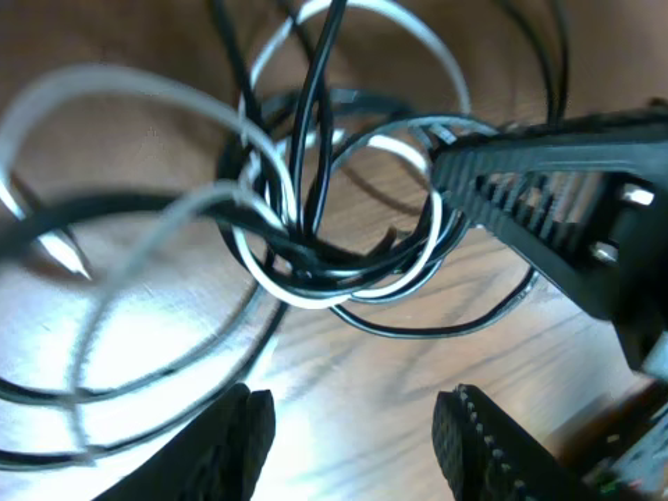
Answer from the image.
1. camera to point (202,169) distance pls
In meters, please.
0.200m
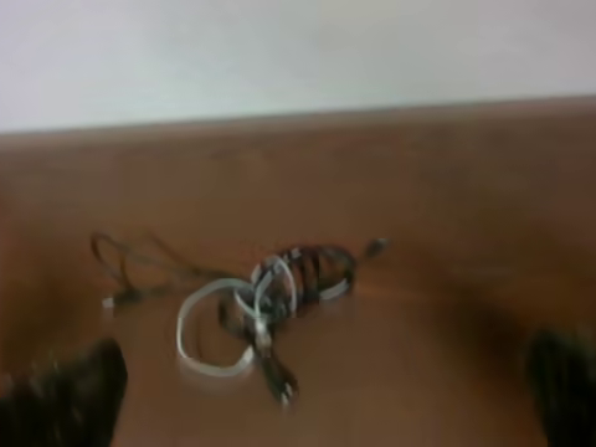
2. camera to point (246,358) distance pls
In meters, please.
0.440m
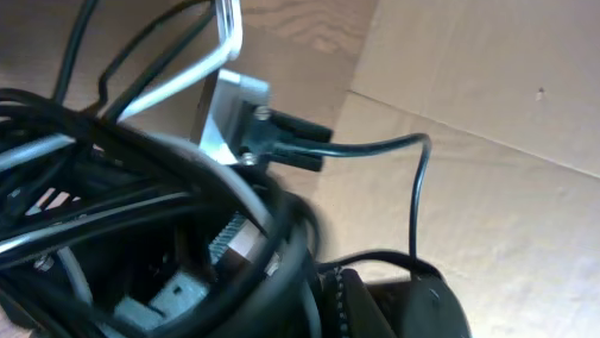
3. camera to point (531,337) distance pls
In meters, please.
0.779m
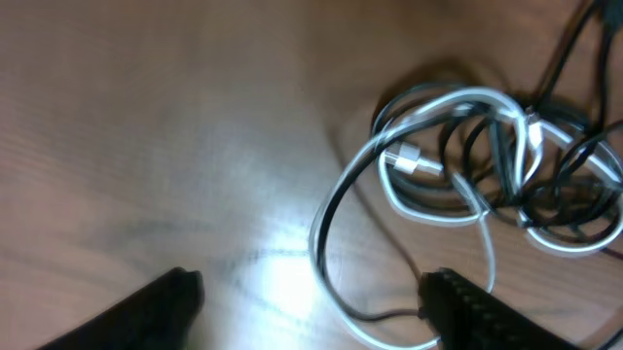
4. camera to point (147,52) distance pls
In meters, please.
0.198m
